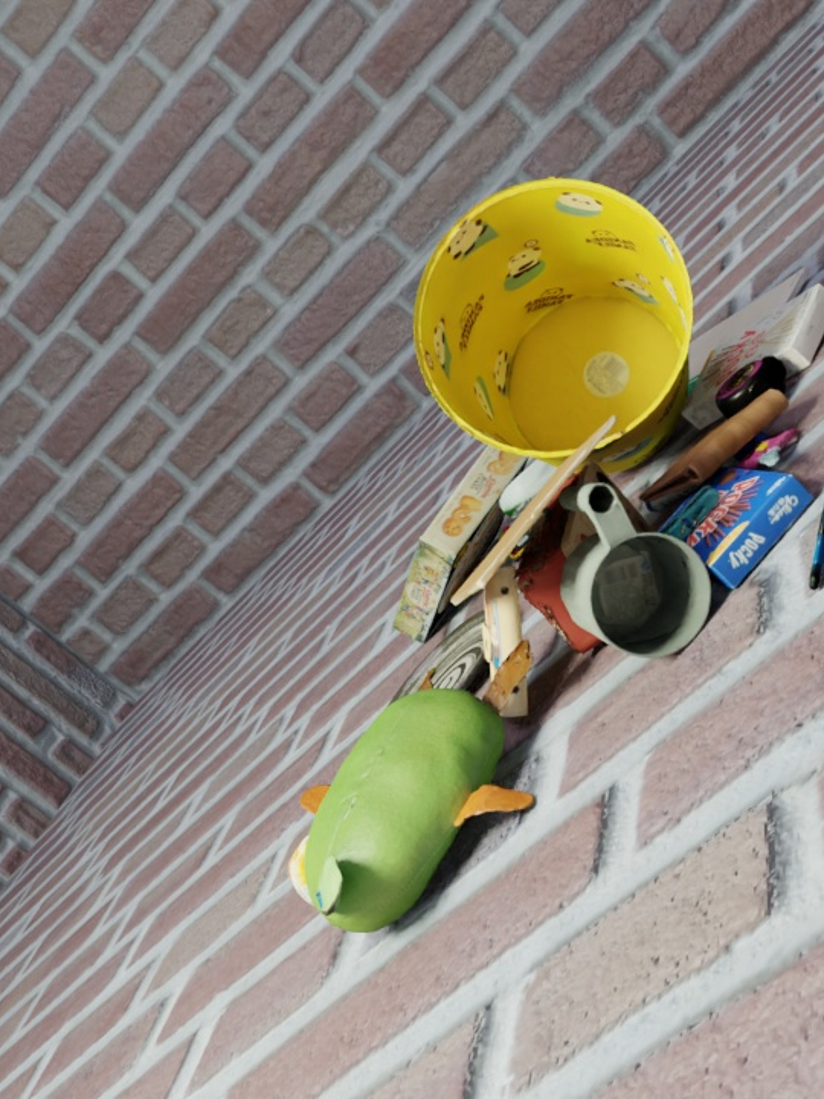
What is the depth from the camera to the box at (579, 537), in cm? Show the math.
Opposite edges: (634, 505), (542, 616)
Real size across the view: about 11.4 cm
Size in the image = sqrt((634 - 542)^2 + (616 - 505)^2) = 144 px
Focal length: about 1400 px
Distance = focal length * real size / size in the image = 1400 * 11.4 / 144 = 110.8 cm
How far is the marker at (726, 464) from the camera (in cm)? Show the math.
Opposite edges: (641, 502), (771, 435)
Real size across the view: about 12.0 cm
Size in the image = sqrt((771 - 641)^2 + (502 - 435)^2) = 146 px
Distance = focal length * real size / size in the image = 1400 * 12.0 / 146 = 115.1 cm
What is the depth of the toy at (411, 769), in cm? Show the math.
Opposite edges: (287, 872), (530, 663)
Real size across the view: about 23.0 cm
Size in the image = sqrt((530 - 287)^2 + (872 - 663)^2) = 321 px
Distance = focal length * real size / size in the image = 1400 * 23.0 / 321 = 100.3 cm
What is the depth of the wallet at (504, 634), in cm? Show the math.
Opposite edges: (498, 570), (510, 719)
Real size across the view: about 11.8 cm
Size in the image = sqrt((510 - 498)^2 + (719 - 570)^2) = 149 px
Distance = focal length * real size / size in the image = 1400 * 11.8 / 149 = 110.9 cm
